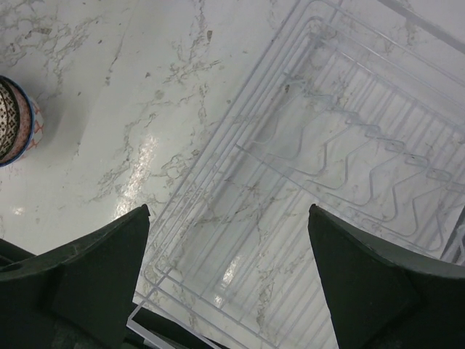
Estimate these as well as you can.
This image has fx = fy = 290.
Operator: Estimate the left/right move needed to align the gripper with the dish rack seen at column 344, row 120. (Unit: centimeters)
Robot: Right by 16 centimeters.
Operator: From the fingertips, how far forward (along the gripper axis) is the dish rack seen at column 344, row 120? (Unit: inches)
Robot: Roughly 9 inches.
